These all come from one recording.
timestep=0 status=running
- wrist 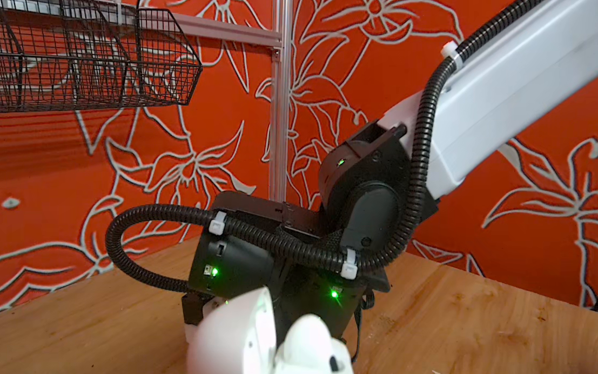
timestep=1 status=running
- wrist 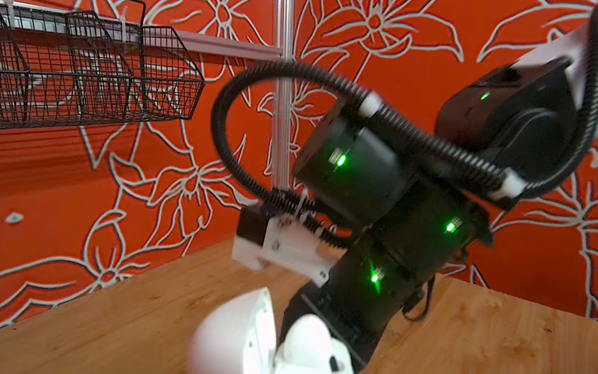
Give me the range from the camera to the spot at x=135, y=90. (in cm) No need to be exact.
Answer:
approx. 62 cm
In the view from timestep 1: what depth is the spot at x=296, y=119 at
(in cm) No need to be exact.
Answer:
approx. 95 cm
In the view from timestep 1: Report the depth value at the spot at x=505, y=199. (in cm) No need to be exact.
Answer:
approx. 21 cm
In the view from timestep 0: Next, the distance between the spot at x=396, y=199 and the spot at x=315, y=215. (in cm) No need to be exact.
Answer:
approx. 7 cm
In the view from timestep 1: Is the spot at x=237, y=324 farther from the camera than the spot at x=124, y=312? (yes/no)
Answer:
no
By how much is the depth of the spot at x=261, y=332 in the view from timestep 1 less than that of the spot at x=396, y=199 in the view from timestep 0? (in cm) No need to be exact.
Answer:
14 cm
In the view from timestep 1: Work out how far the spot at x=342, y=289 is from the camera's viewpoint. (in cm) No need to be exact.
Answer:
approx. 26 cm
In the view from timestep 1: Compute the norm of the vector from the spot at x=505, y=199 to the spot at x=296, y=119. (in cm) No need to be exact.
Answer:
approx. 77 cm
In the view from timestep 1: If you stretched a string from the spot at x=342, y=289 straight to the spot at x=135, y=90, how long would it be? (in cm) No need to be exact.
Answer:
approx. 52 cm
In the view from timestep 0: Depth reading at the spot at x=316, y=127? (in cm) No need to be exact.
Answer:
approx. 92 cm
